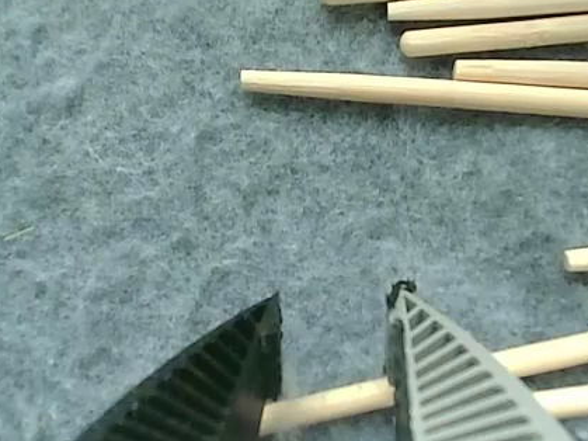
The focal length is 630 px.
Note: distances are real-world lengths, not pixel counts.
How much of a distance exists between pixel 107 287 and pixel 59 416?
0.029 m

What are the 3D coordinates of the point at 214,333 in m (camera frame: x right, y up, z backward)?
(-0.015, -0.021, -0.116)

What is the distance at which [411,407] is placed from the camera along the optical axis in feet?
0.312

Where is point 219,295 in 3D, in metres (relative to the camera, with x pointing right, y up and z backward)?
(-0.016, -0.016, -0.137)

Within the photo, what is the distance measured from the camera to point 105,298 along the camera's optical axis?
139mm

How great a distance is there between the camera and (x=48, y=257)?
14.1 centimetres

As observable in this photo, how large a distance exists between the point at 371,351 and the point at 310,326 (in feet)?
0.045

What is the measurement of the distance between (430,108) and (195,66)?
0.053 m

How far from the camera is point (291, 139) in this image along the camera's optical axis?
0.139 m

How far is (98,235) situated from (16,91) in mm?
38

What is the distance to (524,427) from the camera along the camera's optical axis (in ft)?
0.291

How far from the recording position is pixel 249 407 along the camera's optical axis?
4.30 inches

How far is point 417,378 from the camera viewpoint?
0.102 m

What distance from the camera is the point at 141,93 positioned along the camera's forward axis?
14.3cm

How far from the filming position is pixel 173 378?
0.344 feet

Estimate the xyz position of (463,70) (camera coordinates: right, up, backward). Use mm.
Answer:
(36, 31, -133)

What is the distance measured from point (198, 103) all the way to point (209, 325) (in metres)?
0.049
